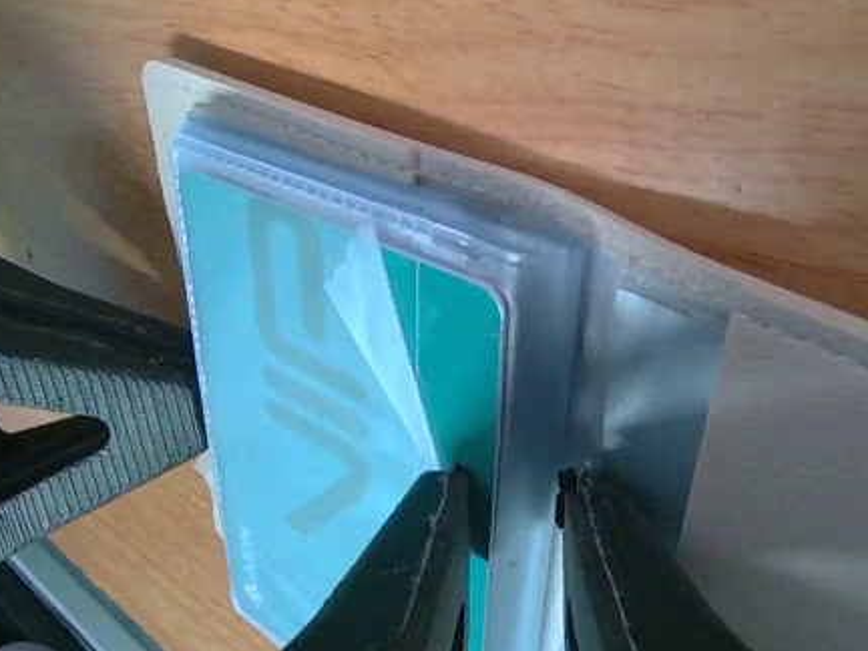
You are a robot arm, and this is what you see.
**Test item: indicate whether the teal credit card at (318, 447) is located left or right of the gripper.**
left

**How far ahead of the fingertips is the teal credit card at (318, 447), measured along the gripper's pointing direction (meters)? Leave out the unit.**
0.015

